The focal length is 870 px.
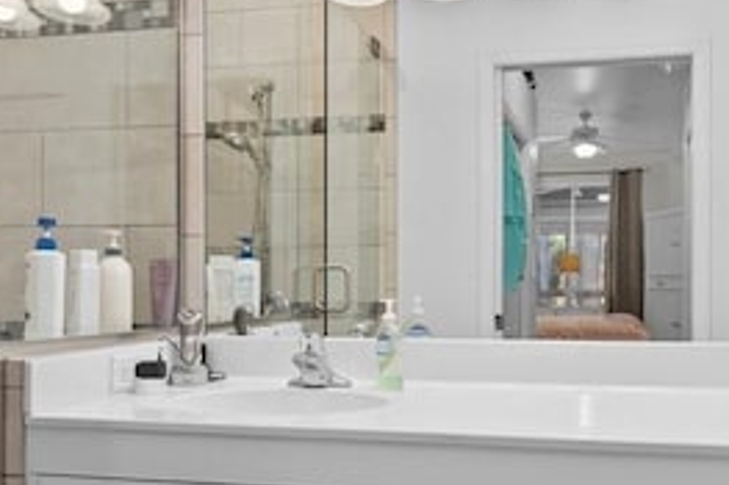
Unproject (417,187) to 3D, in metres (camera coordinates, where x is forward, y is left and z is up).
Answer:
(1.86, -0.12, 0.12)

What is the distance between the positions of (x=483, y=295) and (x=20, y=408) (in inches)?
34.5

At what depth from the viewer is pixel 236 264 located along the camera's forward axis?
2.01 metres

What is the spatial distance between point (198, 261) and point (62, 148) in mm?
367

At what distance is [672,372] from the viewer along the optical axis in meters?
1.65

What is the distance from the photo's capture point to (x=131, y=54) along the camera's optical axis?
198 cm

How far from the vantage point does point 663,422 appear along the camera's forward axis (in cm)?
138

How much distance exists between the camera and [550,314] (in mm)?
1747

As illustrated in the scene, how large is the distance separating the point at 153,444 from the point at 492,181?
2.77 ft

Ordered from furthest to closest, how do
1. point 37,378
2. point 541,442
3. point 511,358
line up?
point 511,358, point 37,378, point 541,442

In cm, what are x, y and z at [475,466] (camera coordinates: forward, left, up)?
(122, -16, -32)

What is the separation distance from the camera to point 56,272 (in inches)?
68.6

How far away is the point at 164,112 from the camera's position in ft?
6.66

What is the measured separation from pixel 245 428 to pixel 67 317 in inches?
23.2

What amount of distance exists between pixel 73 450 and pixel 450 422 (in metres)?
0.61

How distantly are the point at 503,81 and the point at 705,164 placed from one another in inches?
17.8

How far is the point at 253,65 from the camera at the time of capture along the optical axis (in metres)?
2.03

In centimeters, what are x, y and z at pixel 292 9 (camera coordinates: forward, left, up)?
(201, 15, 52)

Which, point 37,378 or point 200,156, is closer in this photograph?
point 37,378

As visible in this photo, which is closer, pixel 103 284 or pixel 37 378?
pixel 37 378

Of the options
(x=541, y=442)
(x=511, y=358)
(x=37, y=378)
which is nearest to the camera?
(x=541, y=442)

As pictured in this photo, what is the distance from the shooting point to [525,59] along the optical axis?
179 cm
